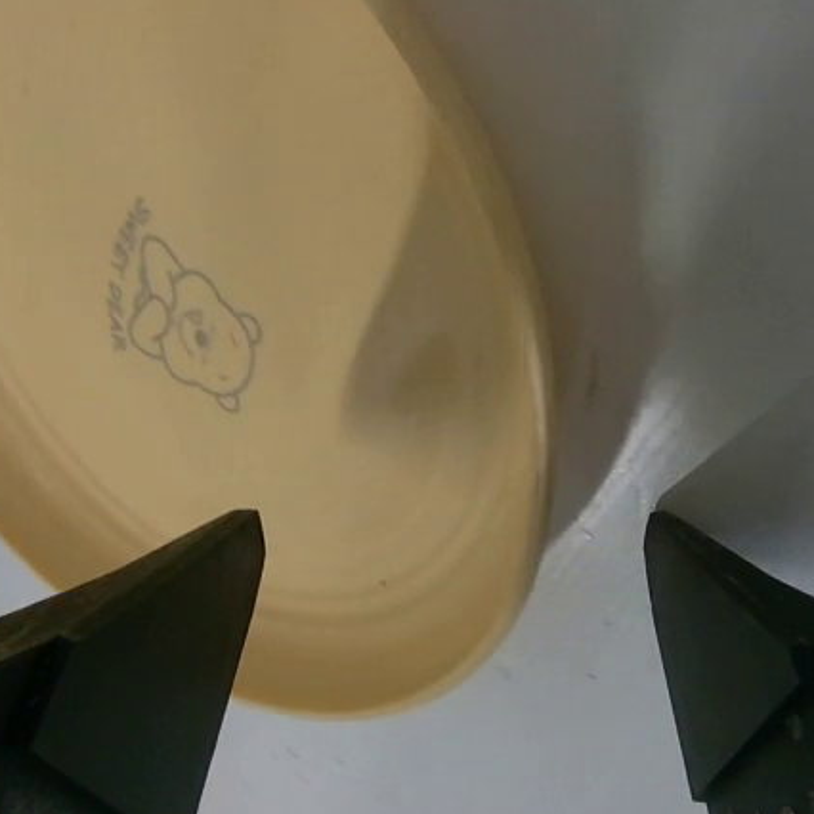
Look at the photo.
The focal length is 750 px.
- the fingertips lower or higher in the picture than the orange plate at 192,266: lower
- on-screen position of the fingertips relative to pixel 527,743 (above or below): above
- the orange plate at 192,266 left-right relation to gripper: left
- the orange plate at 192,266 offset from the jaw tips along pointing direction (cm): 5.4
